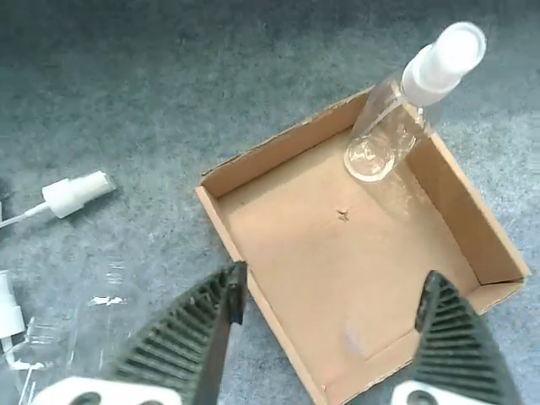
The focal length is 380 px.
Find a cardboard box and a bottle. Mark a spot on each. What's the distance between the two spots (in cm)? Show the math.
Cardboard box: pixel (340, 252), depth ≈ 26.9 cm
Bottle: pixel (402, 109), depth ≈ 19.5 cm
Offset in the image plane ≈ 8.5 cm
Depth offset = 26.9 - 19.5 = 7.4 cm
Total distance = √(offset in the image plane² + depth offset²) = √(8.5² + 7.4²) = 11.3 cm
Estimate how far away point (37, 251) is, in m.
0.26
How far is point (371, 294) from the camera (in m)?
0.26
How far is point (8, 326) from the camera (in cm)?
23.3
